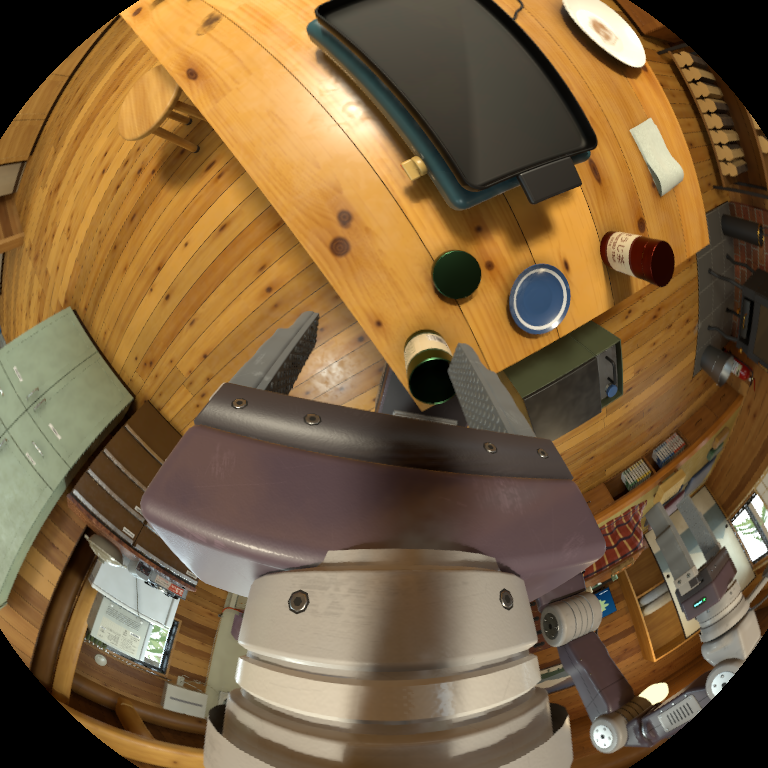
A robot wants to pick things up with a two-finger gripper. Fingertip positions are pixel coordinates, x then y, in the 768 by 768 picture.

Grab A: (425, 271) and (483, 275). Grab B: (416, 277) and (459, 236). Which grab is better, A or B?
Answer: A

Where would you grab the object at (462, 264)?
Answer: [[439, 297], [470, 248]]

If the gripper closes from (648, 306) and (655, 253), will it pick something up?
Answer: No

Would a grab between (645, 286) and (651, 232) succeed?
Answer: Yes

